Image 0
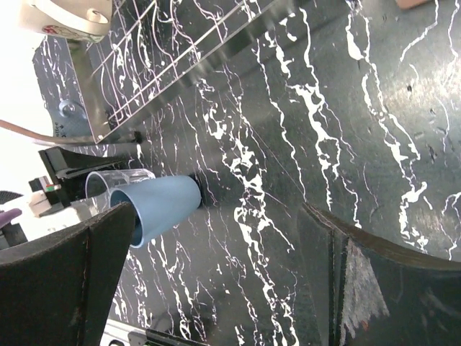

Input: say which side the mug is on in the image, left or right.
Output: left
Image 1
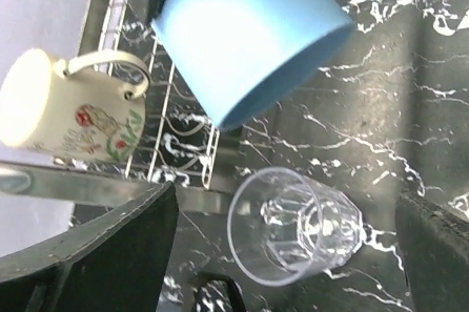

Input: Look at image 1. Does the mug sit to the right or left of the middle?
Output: left
